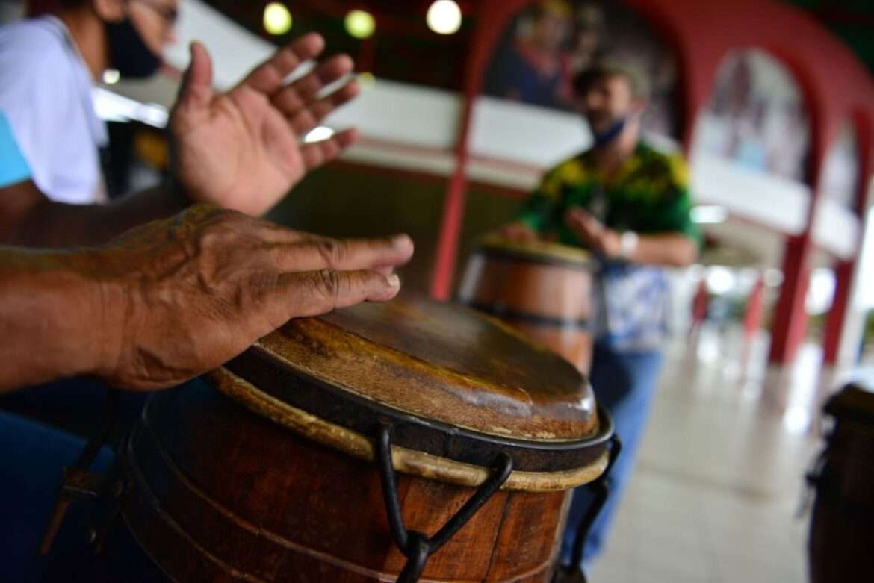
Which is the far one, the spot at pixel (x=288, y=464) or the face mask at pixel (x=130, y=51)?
The face mask at pixel (x=130, y=51).
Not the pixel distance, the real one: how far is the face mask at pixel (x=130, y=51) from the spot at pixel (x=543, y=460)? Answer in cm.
132.1 cm.
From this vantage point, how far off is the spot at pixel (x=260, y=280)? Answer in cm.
67.7 cm.
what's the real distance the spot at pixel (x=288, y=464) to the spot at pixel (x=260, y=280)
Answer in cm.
17.2 cm.
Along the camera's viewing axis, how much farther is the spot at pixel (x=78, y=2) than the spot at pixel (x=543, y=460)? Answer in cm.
71.4 cm.
